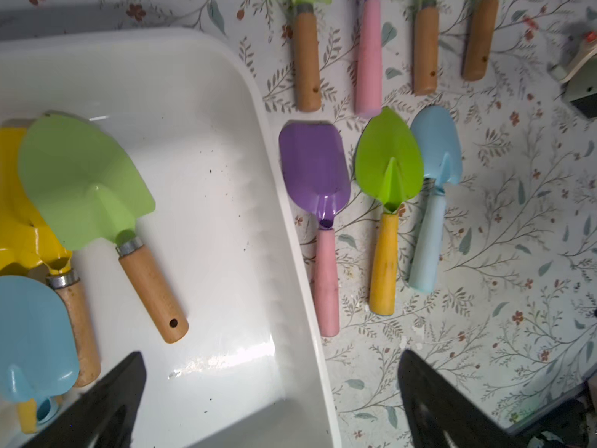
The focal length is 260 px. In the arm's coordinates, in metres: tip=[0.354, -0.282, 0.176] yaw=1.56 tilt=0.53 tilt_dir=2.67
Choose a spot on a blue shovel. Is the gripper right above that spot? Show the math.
Blue shovel: pixel (27, 339)
Where the gripper would land: (229, 276)
Offset right in the picture ~ -0.140 m
Offset up in the picture ~ -0.026 m
Picture right, in the arm's axes = (cos(yaw), sin(yaw)) = (cos(1.56), sin(1.56)) = (0.011, 1.000)
Picture up, in the arm's axes = (-sin(yaw), cos(yaw)) = (-1.000, 0.011)
Move = offset right * picture right + offset up * picture up = -0.140 * (0.011, 1.000) + (-0.026) * (-1.000, 0.011) = (0.024, -0.140) m
Goal = tip + move = (0.354, -0.282) + (0.024, -0.140) = (0.378, -0.422) m
Distance to move = sqrt(0.024**2 + (-0.140)**2) = 0.142 m
Lined up (within 0.02 m)? 0.142 >= 0.02, so no
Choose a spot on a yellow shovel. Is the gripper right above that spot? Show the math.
Yellow shovel: pixel (0, 212)
Where the gripper would land: (229, 276)
Offset right in the picture ~ -0.158 m
Offset up in the picture ~ 0.055 m
Picture right, in the arm's axes = (cos(yaw), sin(yaw)) = (cos(1.56), sin(1.56)) = (0.011, 1.000)
Picture up, in the arm's axes = (-sin(yaw), cos(yaw)) = (-1.000, 0.011)
Move = offset right * picture right + offset up * picture up = -0.158 * (0.011, 1.000) + 0.055 * (-1.000, 0.011) = (-0.057, -0.157) m
Goal = tip + move = (0.354, -0.282) + (-0.057, -0.157) = (0.297, -0.439) m
Distance to move = sqrt((-0.057)**2 + (-0.157)**2) = 0.167 m
Lined up (within 0.02 m)? 0.167 >= 0.02, so no
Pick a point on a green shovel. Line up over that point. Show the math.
Green shovel: pixel (86, 176)
Where the gripper would land: (229, 276)
Offset right in the picture ~ -0.108 m
Offset up in the picture ~ 0.081 m
Picture right, in the arm's axes = (cos(yaw), sin(yaw)) = (cos(1.56), sin(1.56)) = (0.011, 1.000)
Picture up, in the arm's axes = (-sin(yaw), cos(yaw)) = (-1.000, 0.011)
Move = offset right * picture right + offset up * picture up = -0.108 * (0.011, 1.000) + 0.081 * (-1.000, 0.011) = (-0.082, -0.107) m
Goal = tip + move = (0.354, -0.282) + (-0.082, -0.107) = (0.272, -0.389) m
Distance to move = sqrt((-0.082)**2 + (-0.107)**2) = 0.135 m
Lined up already (within 0.02 m)? 0.135 >= 0.02, so no
